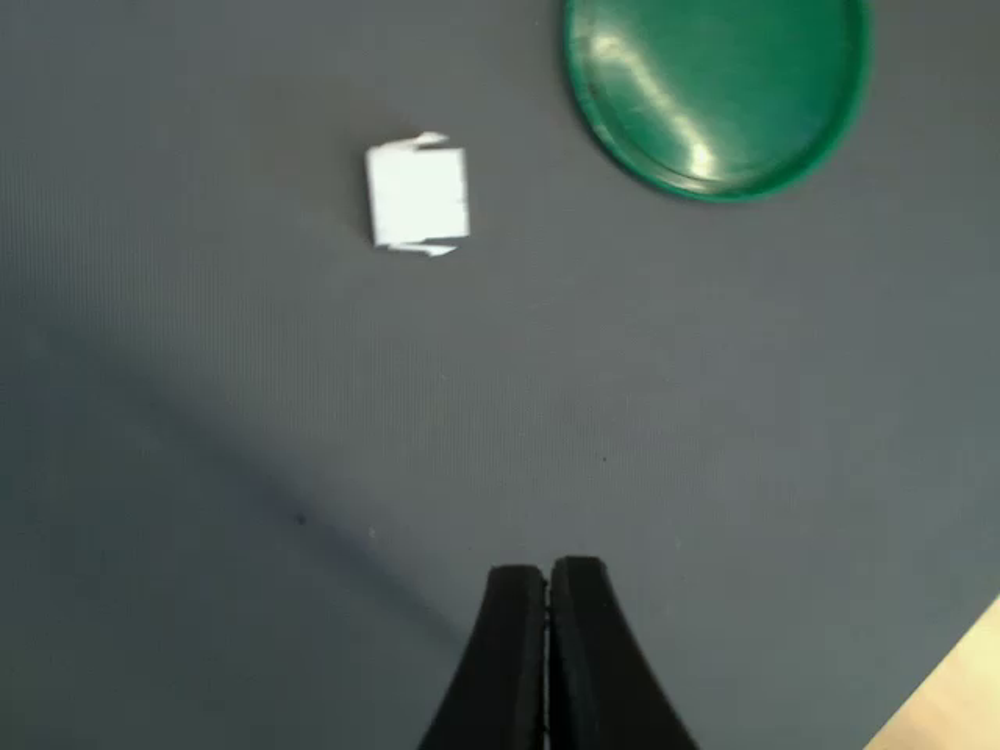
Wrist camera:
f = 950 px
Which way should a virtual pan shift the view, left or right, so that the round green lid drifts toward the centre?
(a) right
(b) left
(a) right
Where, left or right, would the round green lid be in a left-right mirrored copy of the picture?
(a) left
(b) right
(a) left
